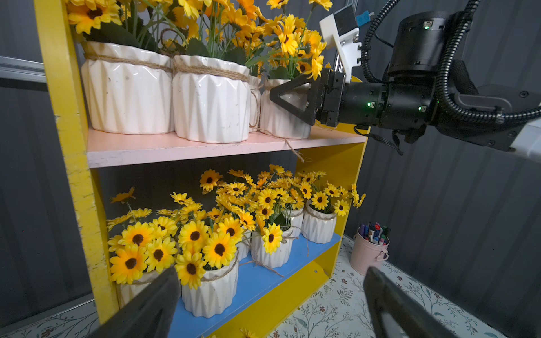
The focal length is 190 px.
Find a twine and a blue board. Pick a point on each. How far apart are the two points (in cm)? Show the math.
Twine: pixel (91, 57), depth ≈ 18.1 cm
Blue board: pixel (258, 279), depth ≈ 37.1 cm
Gap in the image plane ≈ 33.8 cm
Depth gap = 37.1 − 18.1 = 19.0 cm
Total distance = √(gap in the image plane² + depth gap²) = √(33.8² + 19.0²) = 38.8 cm
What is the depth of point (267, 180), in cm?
45.6
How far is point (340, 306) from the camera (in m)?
0.499
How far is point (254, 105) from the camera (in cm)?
27.7
